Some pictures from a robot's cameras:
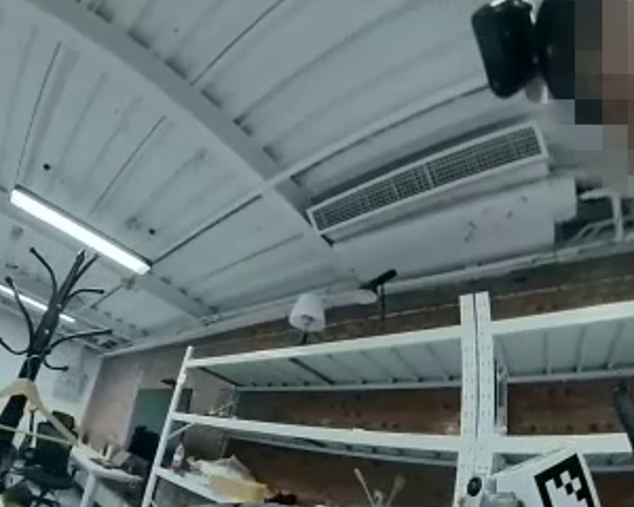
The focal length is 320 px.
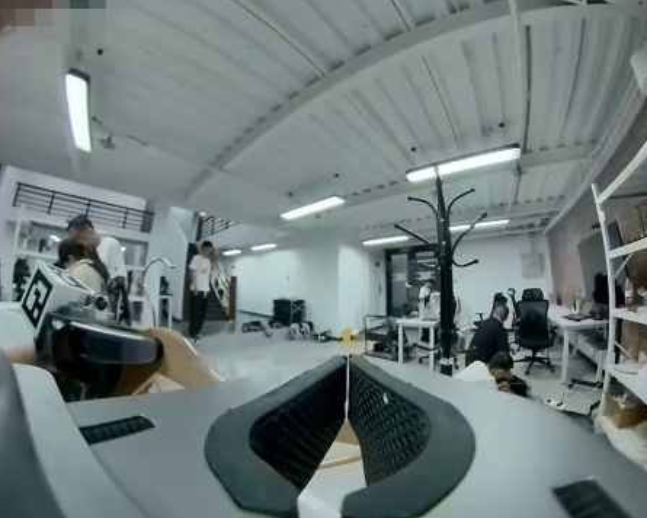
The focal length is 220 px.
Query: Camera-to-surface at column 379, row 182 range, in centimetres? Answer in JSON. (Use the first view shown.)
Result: {"result_cm": 181}
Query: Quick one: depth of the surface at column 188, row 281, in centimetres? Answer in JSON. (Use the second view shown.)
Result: {"result_cm": 530}
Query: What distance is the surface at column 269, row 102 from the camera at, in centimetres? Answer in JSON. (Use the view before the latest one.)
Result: {"result_cm": 173}
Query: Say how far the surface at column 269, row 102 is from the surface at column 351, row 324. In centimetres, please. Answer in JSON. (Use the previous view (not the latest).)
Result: {"result_cm": 157}
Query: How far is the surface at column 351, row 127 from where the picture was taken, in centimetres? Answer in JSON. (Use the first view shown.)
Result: {"result_cm": 182}
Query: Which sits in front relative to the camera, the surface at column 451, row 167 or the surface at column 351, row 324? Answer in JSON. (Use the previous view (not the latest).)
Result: {"result": "surface at column 451, row 167"}
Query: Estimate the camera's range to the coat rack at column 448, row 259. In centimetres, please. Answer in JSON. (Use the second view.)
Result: {"result_cm": 76}
